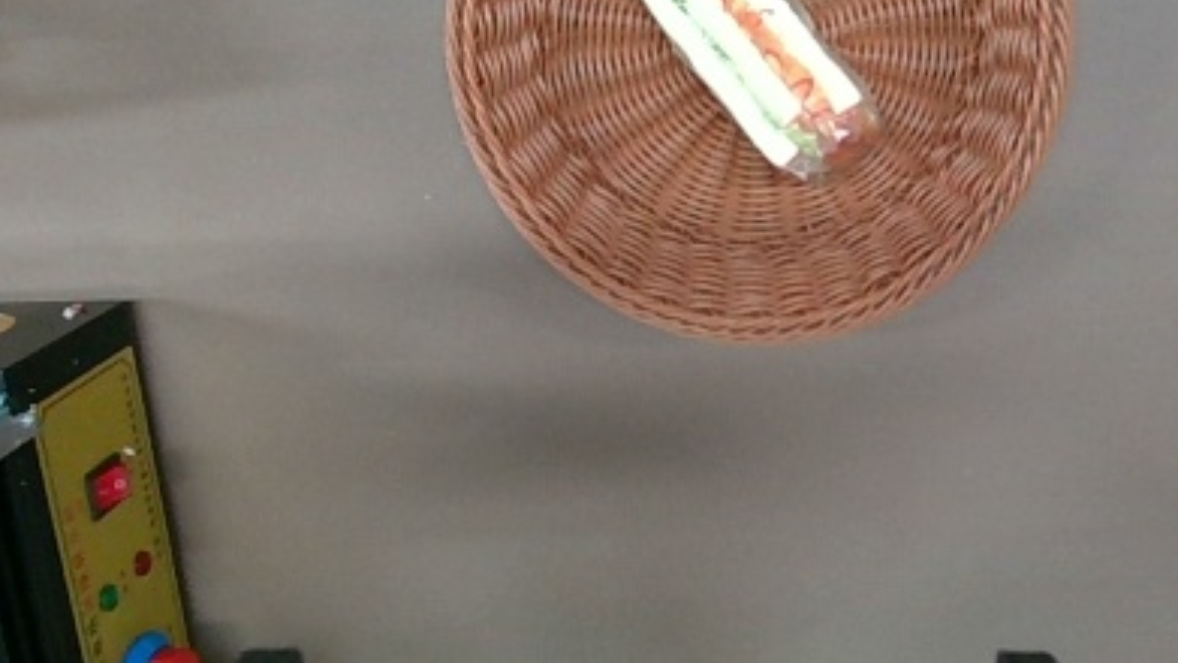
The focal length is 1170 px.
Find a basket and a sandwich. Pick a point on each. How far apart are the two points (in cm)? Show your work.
Basket: at (564, 173), depth ≈ 59.6 cm
Sandwich: at (745, 43), depth ≈ 50.8 cm
Gap in the image plane ≈ 10.3 cm
Depth gap = 59.6 − 50.8 = 8.8 cm
Straight-line distance = √(gap in the image plane² + depth gap²) = √(10.3² + 8.8²) = 13.5 cm
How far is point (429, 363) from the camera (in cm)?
65.1
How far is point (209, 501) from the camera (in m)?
0.68
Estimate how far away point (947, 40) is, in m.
0.59
